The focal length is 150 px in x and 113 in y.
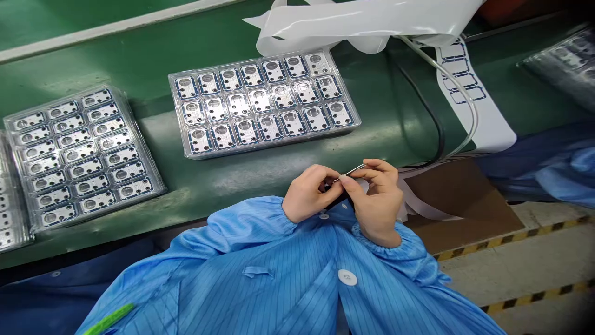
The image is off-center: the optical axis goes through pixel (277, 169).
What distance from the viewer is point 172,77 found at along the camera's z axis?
11.25 inches

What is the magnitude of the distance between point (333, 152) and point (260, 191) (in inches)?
6.84

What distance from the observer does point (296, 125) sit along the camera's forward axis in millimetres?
271

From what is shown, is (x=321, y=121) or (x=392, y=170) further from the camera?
(x=321, y=121)

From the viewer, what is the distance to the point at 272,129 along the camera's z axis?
0.272 meters

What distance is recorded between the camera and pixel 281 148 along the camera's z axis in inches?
11.44

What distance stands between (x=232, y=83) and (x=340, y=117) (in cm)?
22.7

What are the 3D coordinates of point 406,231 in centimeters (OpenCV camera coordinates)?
(21.8, 14.0, 25.1)

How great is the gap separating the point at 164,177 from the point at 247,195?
0.169m

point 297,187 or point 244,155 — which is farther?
point 244,155

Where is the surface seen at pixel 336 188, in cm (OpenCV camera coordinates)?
(8.8, 4.0, 22.5)

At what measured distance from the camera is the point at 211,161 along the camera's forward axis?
0.289m

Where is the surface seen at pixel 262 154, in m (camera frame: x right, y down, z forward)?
(-0.032, -0.036, 0.290)

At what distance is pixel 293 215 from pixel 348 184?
3.94 inches

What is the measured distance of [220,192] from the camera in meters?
0.285

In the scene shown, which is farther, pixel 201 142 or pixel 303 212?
pixel 201 142

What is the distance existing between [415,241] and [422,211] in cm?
69.0

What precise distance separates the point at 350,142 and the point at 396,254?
24.9cm

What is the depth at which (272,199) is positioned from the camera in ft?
0.826

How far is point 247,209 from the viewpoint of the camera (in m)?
0.227

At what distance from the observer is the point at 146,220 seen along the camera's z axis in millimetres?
285
